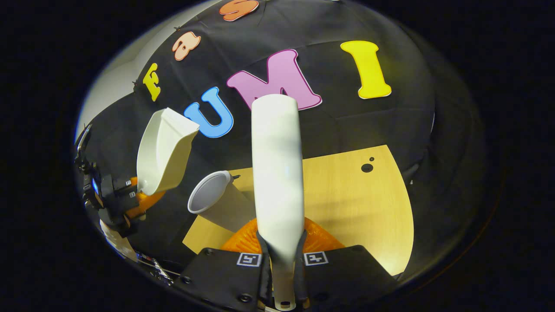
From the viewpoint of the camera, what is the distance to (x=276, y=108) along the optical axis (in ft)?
0.303

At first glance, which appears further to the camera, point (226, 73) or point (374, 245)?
point (226, 73)

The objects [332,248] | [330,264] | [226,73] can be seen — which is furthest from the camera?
[226,73]

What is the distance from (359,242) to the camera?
31.7cm

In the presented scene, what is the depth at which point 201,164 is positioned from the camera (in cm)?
86.7

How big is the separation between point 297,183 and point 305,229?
0.046 meters

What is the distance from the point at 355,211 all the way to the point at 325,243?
41.7 centimetres

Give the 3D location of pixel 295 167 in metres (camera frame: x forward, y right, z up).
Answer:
(0.096, 0.014, 0.002)

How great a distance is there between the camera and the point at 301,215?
0.323ft

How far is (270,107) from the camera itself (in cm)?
9.2

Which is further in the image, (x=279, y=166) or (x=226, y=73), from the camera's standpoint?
(x=226, y=73)

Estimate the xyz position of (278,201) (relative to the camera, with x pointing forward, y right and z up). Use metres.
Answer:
(0.093, 0.002, -0.024)

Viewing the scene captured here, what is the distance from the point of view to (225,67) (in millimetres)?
422

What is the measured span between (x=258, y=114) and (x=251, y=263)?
0.357 ft

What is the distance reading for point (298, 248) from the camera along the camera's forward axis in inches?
3.22

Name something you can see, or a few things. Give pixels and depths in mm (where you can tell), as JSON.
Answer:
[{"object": "garbage bin", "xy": [217, 206]}, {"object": "small broom", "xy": [277, 173], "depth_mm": 93}]

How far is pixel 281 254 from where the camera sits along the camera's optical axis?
0.307 feet
